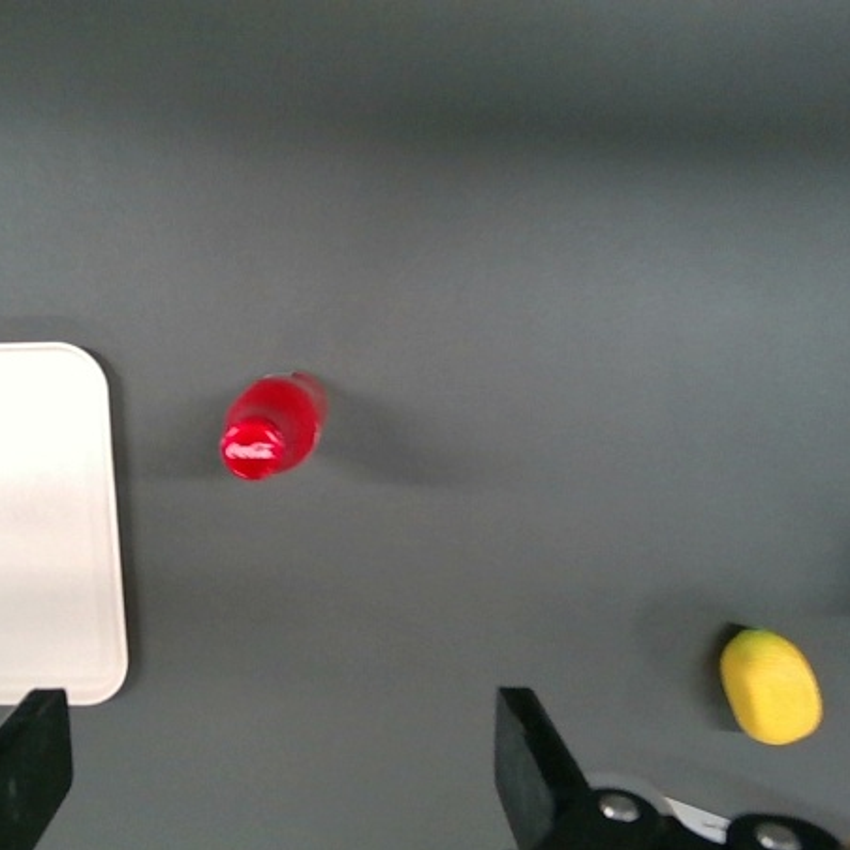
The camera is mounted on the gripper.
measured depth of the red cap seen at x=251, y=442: 0.343 metres
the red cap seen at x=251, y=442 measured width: 0.031 metres
